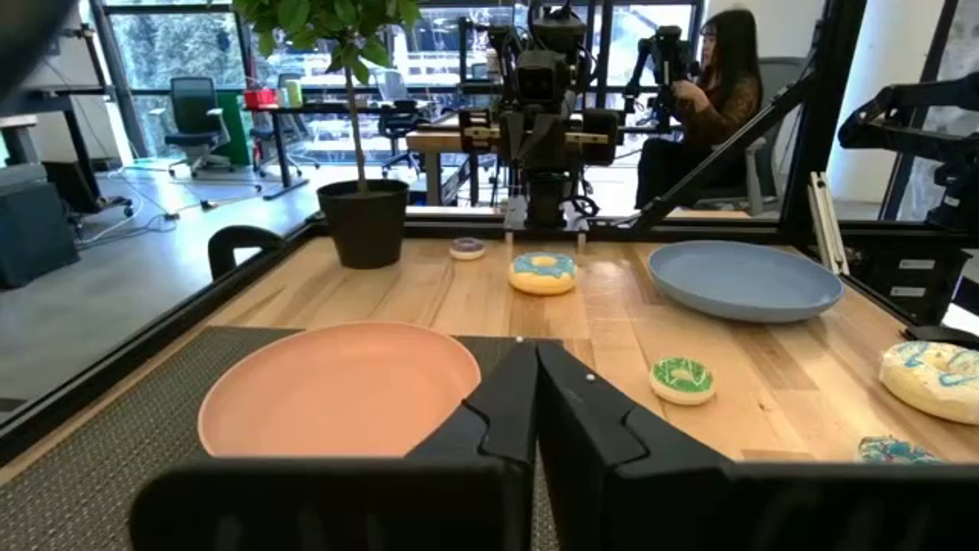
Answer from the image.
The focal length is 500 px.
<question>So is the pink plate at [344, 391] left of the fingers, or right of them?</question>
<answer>Left.</answer>
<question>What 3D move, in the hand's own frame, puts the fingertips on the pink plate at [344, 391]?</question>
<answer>Left 0.127 m, down 0.159 m, forward 0.238 m.</answer>
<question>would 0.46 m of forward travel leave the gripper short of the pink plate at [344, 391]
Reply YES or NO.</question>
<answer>NO.</answer>
